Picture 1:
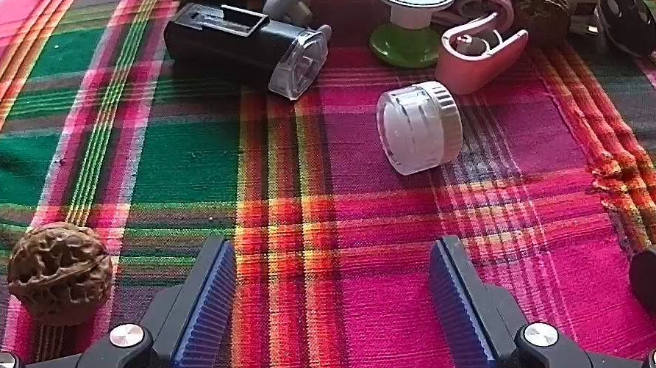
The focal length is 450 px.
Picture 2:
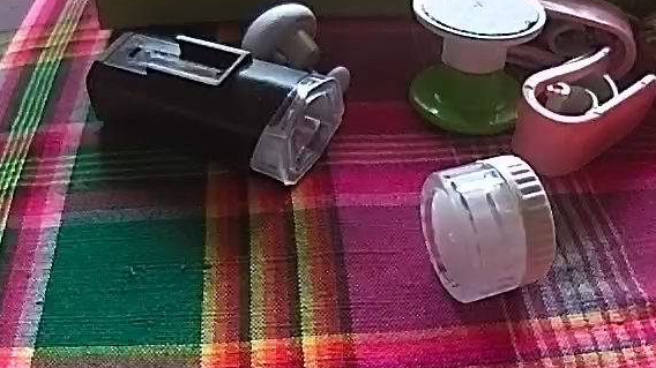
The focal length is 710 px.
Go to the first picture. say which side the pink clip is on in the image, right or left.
Right.
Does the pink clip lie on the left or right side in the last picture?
Right.
